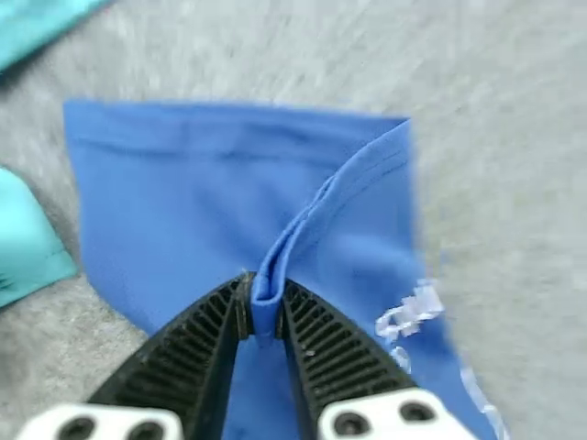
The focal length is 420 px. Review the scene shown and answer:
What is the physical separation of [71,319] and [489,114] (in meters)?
0.235

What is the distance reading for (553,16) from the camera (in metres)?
0.237

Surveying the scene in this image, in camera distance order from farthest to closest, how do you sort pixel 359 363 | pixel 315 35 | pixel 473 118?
1. pixel 473 118
2. pixel 315 35
3. pixel 359 363

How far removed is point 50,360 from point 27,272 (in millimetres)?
44

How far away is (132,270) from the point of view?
0.169 metres

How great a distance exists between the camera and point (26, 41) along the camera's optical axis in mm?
164

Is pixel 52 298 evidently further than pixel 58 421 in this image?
Yes

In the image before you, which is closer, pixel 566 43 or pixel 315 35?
pixel 315 35

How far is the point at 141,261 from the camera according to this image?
169mm

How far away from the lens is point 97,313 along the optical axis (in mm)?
187

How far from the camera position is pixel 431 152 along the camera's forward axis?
0.225 metres

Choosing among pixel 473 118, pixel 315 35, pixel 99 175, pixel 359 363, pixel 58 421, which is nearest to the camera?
pixel 58 421

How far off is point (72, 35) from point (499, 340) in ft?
0.887

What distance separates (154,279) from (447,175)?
160mm

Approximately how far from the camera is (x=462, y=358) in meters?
0.240

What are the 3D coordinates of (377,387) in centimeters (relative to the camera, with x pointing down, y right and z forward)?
(3.5, 1.9, 8.5)

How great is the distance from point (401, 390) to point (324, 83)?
159 millimetres

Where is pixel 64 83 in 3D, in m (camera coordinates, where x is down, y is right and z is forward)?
(-0.056, -0.092, 0.176)

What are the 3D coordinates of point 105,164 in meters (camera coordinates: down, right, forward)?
(-0.021, -0.073, 0.169)

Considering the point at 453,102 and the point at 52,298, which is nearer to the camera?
the point at 52,298

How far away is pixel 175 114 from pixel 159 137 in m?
0.012

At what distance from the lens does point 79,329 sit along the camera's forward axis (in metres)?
0.185

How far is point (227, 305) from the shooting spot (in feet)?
0.381
